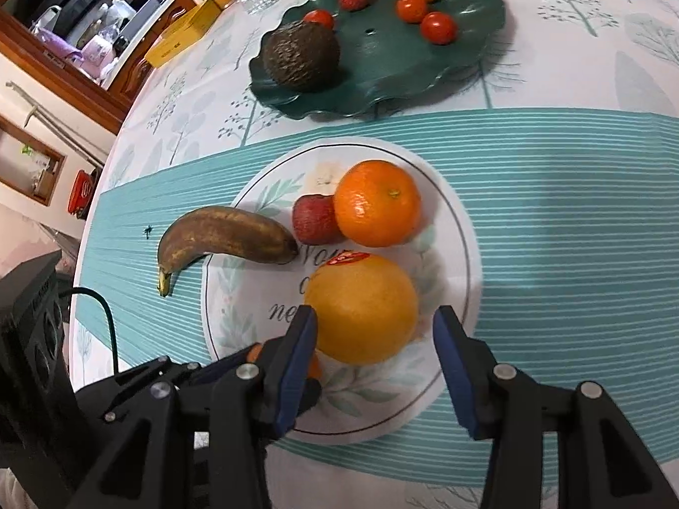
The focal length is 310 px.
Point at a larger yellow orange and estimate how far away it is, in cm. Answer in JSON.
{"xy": [363, 300], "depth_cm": 11.8}
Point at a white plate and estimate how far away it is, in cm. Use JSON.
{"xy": [249, 303], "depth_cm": 19.6}
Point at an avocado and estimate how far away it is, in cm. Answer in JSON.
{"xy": [302, 52], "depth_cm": 19.2}
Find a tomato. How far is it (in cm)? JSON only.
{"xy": [438, 27], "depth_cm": 19.1}
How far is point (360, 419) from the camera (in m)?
0.148
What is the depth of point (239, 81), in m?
0.298
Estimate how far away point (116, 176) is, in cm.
36.7
